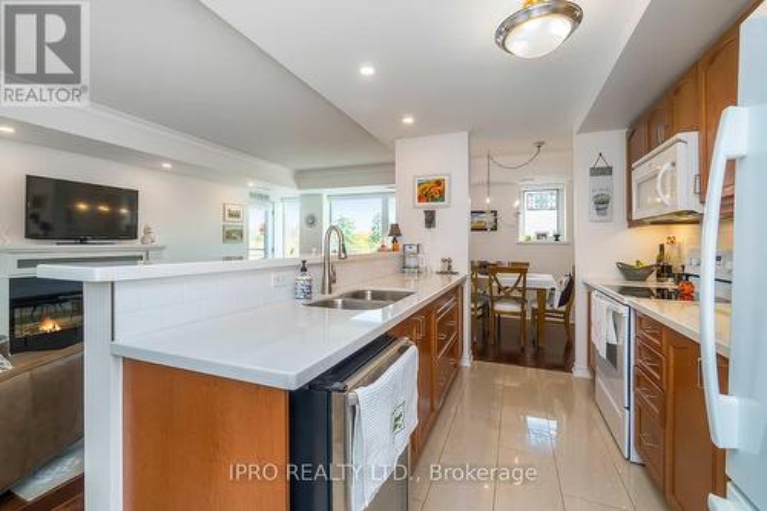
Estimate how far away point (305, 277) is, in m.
1.760
